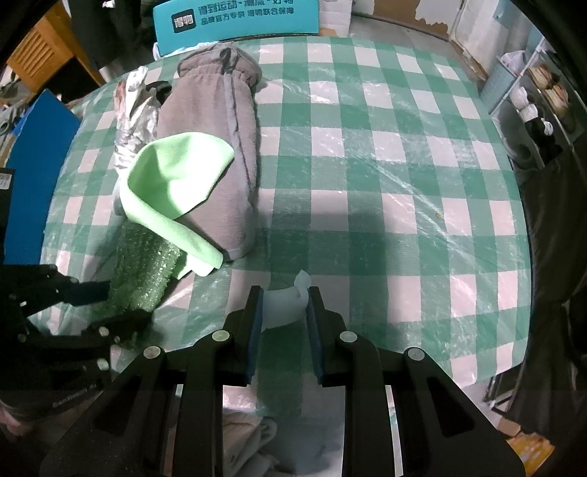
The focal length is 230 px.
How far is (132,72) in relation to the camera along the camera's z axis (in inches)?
5.14

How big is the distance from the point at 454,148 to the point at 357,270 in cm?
16.9

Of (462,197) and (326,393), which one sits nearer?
(326,393)

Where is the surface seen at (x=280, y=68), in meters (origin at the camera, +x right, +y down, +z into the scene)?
(-0.005, -0.199, 0.213)

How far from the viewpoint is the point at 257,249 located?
0.559ft

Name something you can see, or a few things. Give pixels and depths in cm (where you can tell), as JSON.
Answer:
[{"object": "crumpled white tissue", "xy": [284, 304], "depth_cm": 12.0}, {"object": "sparkly green scrubbing cloth", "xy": [143, 271], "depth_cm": 13.6}, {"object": "light green cloth", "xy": [176, 176], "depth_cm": 15.3}, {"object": "teal printed box", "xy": [239, 18]}, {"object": "checked tablecloth", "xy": [367, 183], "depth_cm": 18.0}, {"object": "folded grey fleece garment", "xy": [219, 109], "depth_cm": 16.7}]

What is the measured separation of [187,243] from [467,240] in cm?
22.2

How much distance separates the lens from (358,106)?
19.8cm

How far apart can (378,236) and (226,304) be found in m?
0.12

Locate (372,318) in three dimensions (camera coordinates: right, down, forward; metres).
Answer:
(0.063, 0.058, 0.147)

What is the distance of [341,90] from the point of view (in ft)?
0.67

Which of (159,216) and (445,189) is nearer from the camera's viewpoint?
(159,216)

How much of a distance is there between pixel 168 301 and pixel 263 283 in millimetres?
79

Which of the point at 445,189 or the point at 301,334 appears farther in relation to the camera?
the point at 445,189

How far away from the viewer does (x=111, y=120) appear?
0.714 ft

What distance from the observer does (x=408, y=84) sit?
7.57 inches

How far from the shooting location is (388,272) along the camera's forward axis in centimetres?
15.7

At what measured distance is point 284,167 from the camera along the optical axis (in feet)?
0.63
